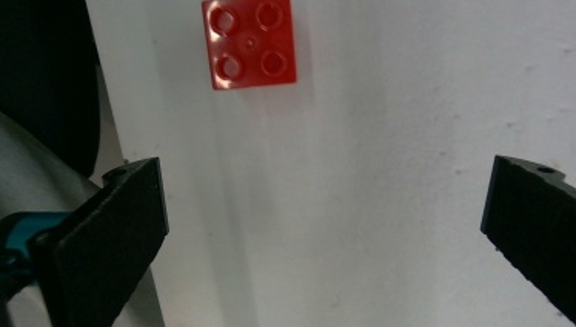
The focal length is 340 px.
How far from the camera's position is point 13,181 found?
0.265 meters

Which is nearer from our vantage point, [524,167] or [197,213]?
[524,167]

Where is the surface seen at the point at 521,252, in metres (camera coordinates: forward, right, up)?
(0.083, 0.058, -0.022)

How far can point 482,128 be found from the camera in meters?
0.168

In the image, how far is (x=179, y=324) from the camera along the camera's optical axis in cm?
19.4

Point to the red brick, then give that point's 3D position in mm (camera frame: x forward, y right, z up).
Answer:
[250,40], at (117, -13, 43)

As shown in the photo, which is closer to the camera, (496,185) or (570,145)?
(496,185)

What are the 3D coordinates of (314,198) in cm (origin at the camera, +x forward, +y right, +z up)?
(17.6, 1.4, -1.8)

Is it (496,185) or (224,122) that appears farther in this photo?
(224,122)

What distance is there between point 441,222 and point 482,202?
0.024 meters

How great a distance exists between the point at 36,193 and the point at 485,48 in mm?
331

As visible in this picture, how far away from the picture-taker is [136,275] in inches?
3.19

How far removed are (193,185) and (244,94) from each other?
5.4cm

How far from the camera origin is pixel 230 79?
0.396 feet

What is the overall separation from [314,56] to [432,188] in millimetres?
92

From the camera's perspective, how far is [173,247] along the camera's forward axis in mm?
181

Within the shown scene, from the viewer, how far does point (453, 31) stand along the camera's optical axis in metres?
0.156

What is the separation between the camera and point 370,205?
17.7cm
